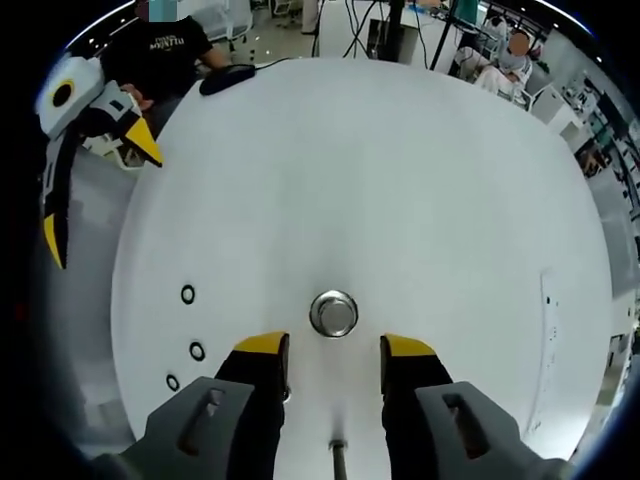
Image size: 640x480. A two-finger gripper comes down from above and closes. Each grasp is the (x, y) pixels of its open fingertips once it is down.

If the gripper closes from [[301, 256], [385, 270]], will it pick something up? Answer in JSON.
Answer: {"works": false, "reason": "misses"}

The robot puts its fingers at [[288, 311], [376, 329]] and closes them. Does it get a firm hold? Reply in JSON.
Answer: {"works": true}

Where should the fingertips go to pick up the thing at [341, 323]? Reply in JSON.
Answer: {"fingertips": [[312, 343], [354, 283]]}

